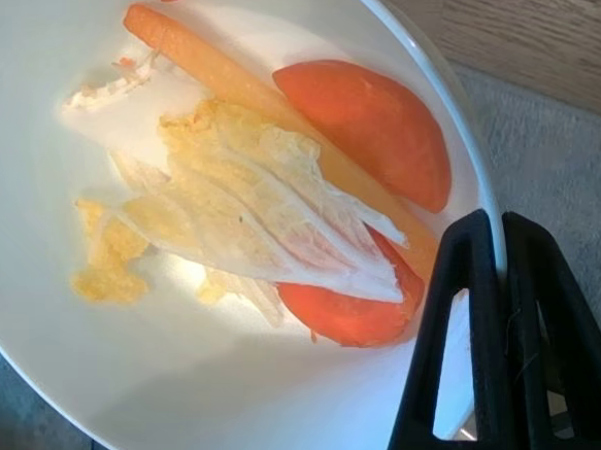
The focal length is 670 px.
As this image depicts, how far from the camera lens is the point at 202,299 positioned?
17.8 cm

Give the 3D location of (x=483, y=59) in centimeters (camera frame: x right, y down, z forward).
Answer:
(19.4, -17.7, 68.8)

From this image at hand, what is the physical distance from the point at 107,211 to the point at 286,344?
0.053 meters

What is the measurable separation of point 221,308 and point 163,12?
2.85 inches

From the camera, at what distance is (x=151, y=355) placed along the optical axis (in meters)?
0.171

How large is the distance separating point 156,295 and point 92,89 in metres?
0.051

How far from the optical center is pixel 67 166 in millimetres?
164

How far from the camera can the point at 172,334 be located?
0.174 meters

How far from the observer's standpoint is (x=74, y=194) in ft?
0.546

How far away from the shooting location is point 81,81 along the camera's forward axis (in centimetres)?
15.9

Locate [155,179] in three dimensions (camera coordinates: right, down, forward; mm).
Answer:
(-33, -10, 166)

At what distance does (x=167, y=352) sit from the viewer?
173 millimetres

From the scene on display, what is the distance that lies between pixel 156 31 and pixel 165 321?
0.069 m

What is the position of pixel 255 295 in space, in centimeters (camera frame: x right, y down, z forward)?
(-1.1, 1.8, 17.7)

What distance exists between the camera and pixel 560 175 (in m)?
0.697

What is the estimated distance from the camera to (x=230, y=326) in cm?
17.8
